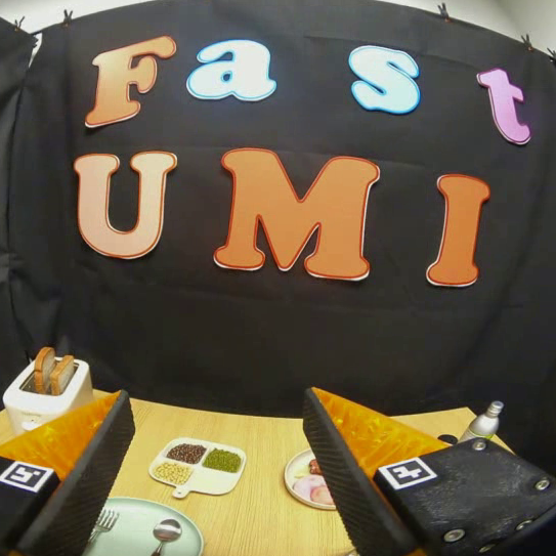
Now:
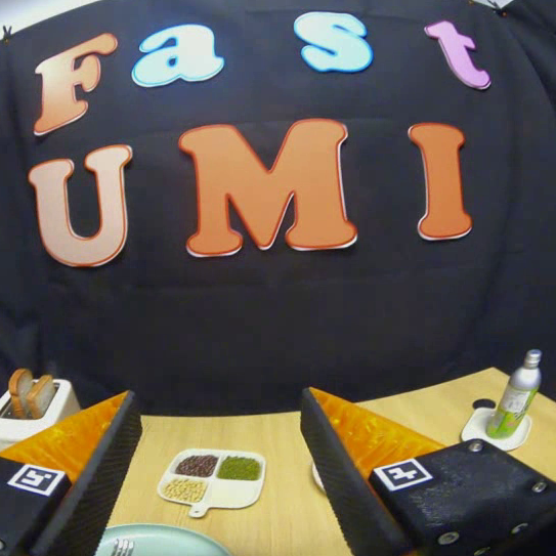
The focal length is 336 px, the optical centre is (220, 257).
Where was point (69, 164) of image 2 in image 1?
[115, 160]
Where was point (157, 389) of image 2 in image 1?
[162, 379]
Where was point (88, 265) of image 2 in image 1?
[119, 257]
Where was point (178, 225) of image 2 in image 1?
[209, 235]
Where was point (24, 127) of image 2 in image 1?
[75, 116]
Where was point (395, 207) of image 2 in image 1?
[410, 250]
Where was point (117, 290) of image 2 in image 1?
[141, 283]
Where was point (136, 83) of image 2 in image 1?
[189, 92]
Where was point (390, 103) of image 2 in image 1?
[427, 150]
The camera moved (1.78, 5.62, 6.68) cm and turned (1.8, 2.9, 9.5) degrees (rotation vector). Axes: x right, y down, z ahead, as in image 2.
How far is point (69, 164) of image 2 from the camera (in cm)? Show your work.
In image 1: (115, 160)
Lens distortion: too large to triangulate
Estimated depth ≈ 76.9 cm
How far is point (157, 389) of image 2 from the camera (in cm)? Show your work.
In image 1: (162, 379)
Lens distortion: too large to triangulate
Estimated depth ≈ 82.8 cm
